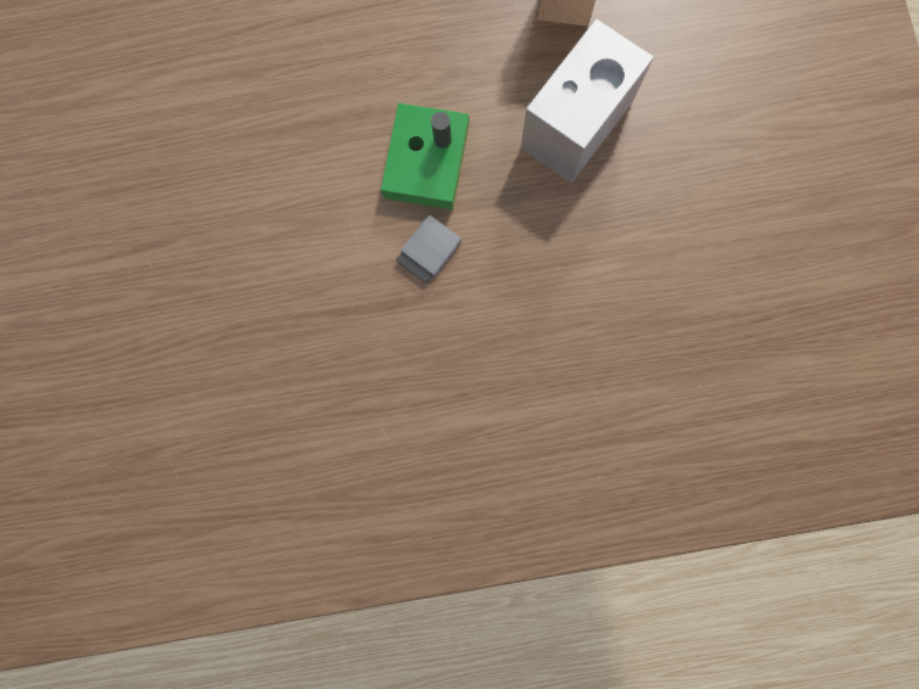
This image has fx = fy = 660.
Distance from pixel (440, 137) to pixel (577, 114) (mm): 106
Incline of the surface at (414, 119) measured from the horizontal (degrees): 0
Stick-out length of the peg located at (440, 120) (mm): 34
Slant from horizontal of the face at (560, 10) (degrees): 90
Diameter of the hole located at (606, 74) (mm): 26
